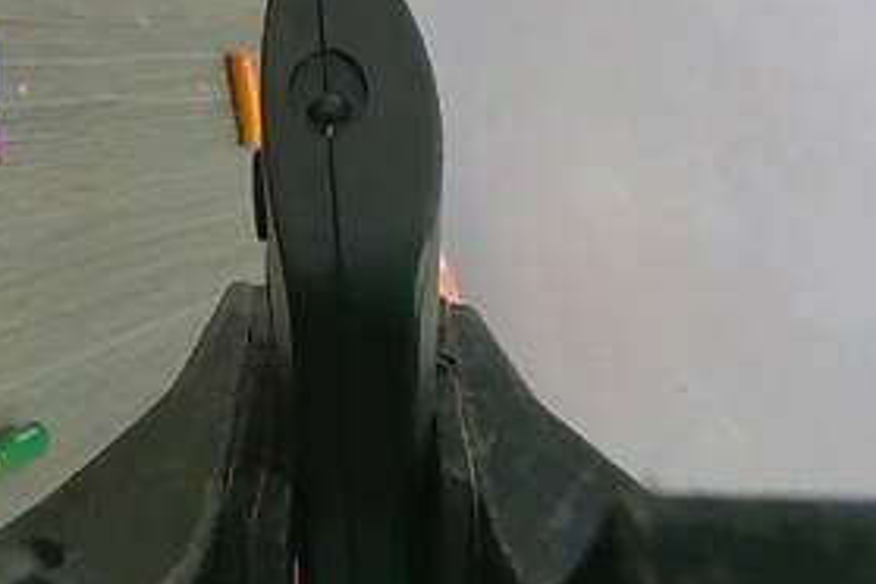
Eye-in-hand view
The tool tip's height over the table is 17.8 cm.
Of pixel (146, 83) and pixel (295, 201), pixel (295, 201) is higher.
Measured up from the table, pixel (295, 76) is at 19.7 cm.
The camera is 23.2 cm above the table.
